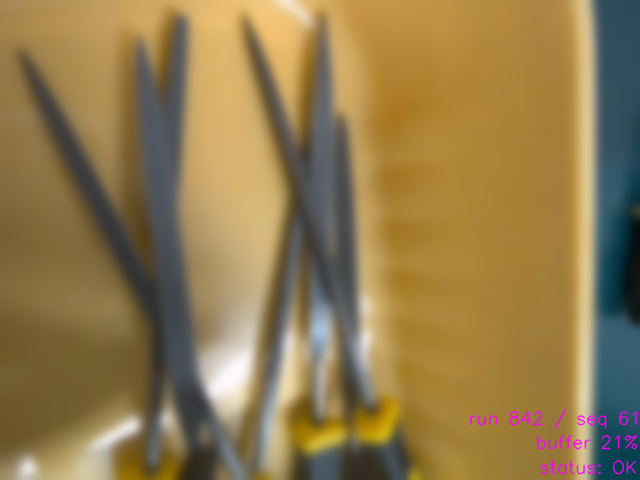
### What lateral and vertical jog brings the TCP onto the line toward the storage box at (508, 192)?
Right 5.0 cm; up 5.2 cm

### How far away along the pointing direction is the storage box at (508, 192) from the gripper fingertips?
2.9 cm

